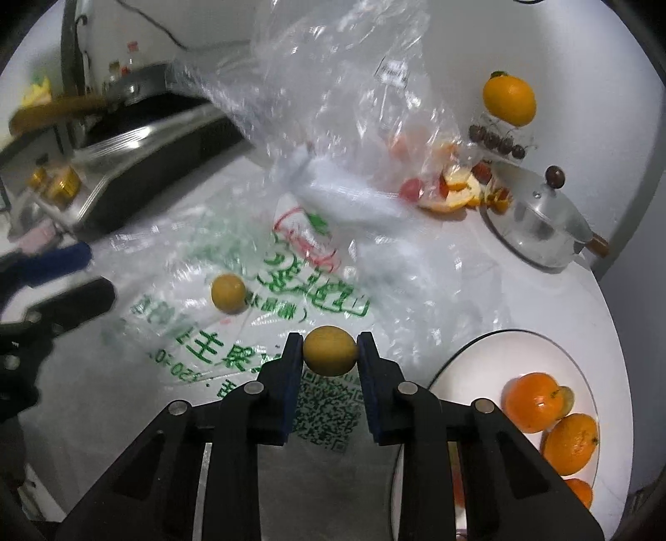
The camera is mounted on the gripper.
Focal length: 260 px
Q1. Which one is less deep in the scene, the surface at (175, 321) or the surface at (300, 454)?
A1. surface at (300, 454)

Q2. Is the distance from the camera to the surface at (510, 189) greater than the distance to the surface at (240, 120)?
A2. No.

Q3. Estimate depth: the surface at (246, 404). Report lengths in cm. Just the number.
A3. 6.6

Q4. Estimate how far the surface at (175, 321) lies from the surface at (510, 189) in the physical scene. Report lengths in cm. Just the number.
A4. 34.8

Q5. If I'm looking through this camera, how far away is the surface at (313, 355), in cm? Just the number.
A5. 10.4

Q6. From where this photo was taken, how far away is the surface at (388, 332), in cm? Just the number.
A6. 16.7

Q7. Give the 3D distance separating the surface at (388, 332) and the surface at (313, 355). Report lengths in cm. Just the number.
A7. 7.9

